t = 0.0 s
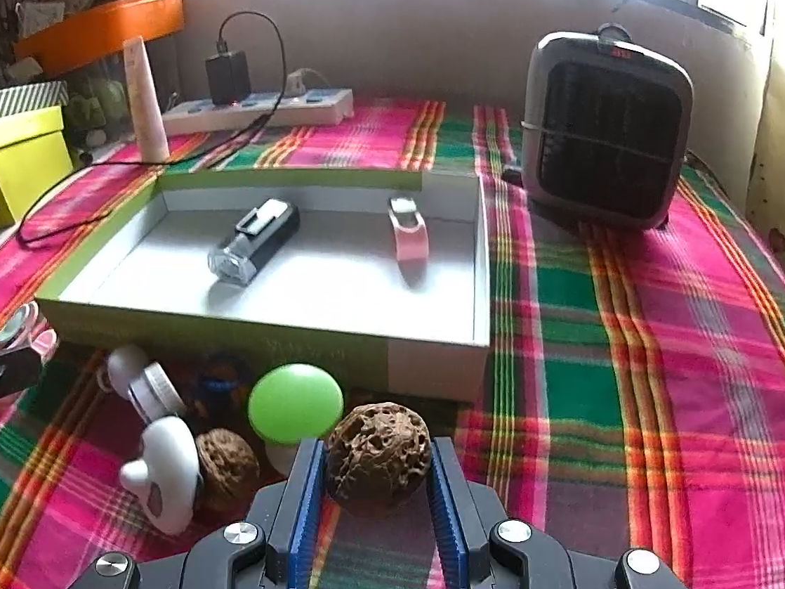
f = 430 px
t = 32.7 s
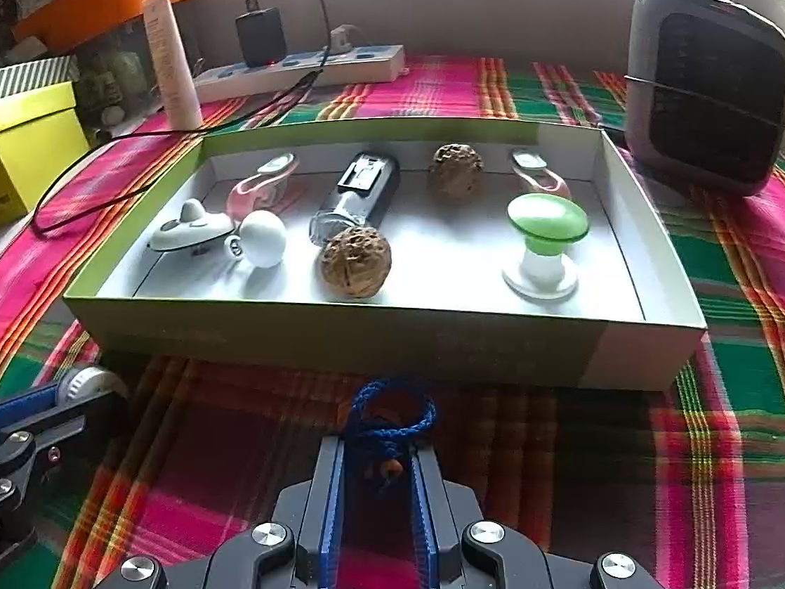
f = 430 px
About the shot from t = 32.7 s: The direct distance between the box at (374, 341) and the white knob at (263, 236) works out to 8.2 centimetres.
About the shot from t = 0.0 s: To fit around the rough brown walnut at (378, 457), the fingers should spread 2.8 centimetres.
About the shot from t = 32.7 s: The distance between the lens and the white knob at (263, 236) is 18.0 centimetres.
